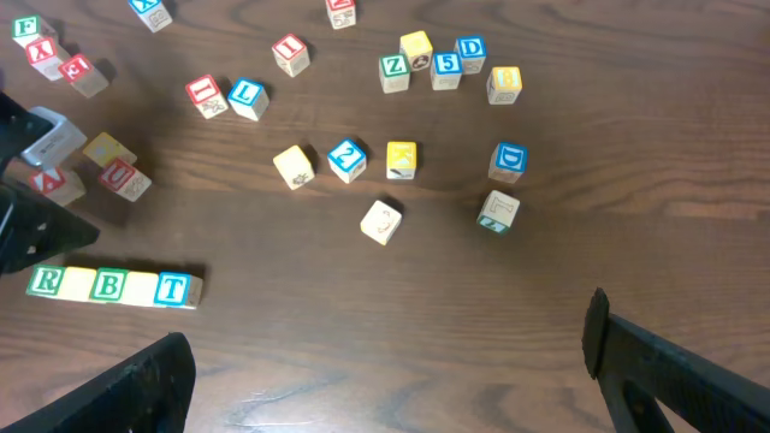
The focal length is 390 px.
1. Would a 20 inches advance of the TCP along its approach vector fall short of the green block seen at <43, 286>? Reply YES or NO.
NO
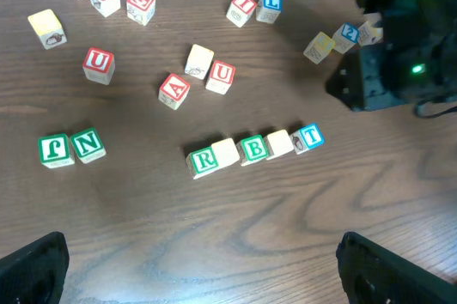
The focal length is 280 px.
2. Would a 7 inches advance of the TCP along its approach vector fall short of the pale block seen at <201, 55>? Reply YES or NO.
YES
